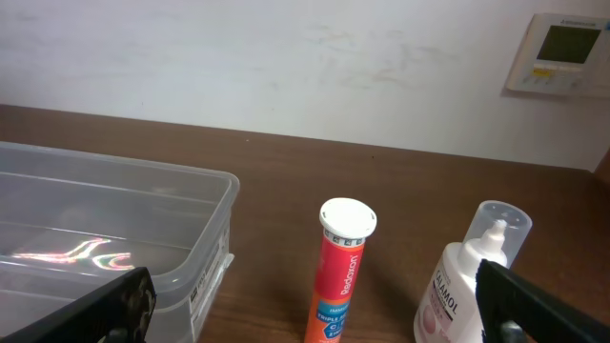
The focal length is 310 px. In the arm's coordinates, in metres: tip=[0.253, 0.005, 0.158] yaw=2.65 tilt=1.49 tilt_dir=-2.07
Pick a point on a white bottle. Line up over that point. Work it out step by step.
White bottle: pixel (448, 317)
Spot straight below the gripper: below the picture
Gap right in the picture ≈ 0.115 m
Gap up in the picture ≈ 0.075 m
Picture right, in the arm's axes = (cos(yaw), sin(yaw)) = (cos(2.65), sin(2.65)) = (-0.882, 0.472)
Picture up, in the arm's axes = (-sin(yaw), cos(yaw)) = (-0.472, -0.882)
Move = gap right × picture right + gap up × picture up = 0.115 × (-0.882, 0.472) + 0.075 × (-0.472, -0.882) = (-0.137, -0.012) m
Goal = tip + move = (0.253, 0.005) + (-0.137, -0.012) = (0.116, -0.007) m
Length of the move = √((-0.137)² + (-0.012)²) = 0.138 m
Lined up before moving (within 0.02 m)? 0.138 ≥ 0.02, so no
